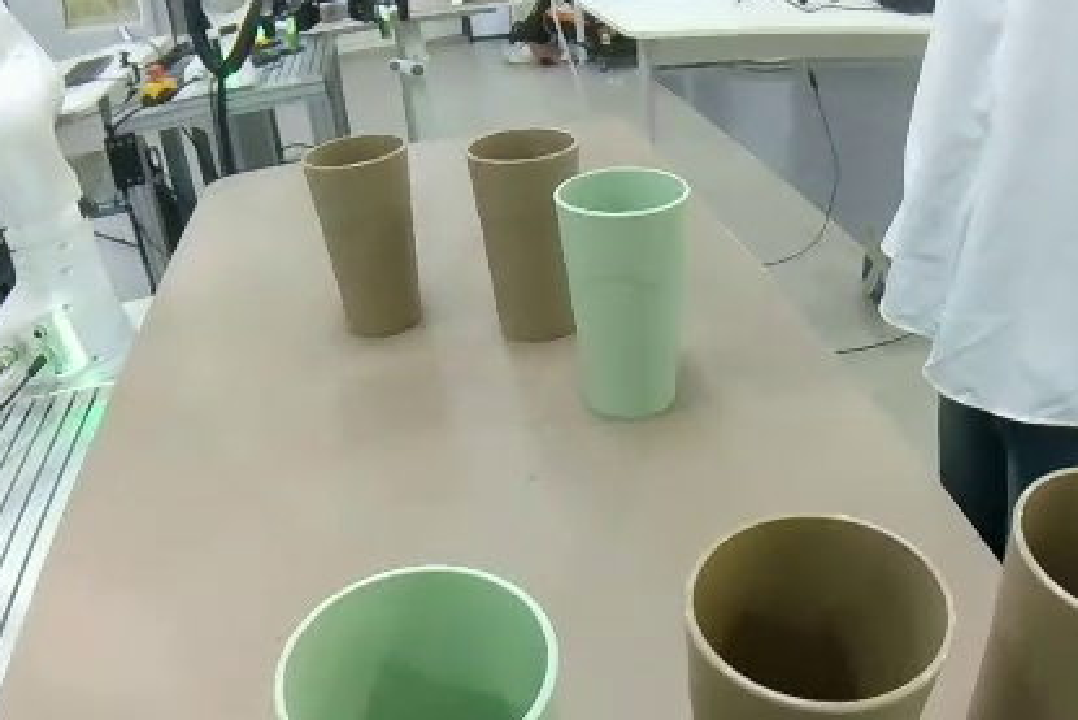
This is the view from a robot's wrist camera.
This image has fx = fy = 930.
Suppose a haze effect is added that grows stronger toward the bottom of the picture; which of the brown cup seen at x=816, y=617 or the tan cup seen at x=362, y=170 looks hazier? the brown cup
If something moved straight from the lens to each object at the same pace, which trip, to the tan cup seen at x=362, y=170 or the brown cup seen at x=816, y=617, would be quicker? the brown cup
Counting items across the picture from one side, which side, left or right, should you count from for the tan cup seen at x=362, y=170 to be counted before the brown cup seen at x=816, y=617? left
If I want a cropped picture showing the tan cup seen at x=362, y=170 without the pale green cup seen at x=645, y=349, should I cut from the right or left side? right
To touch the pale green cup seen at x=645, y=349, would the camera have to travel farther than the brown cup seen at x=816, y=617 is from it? yes
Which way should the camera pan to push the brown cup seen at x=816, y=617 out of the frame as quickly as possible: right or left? left
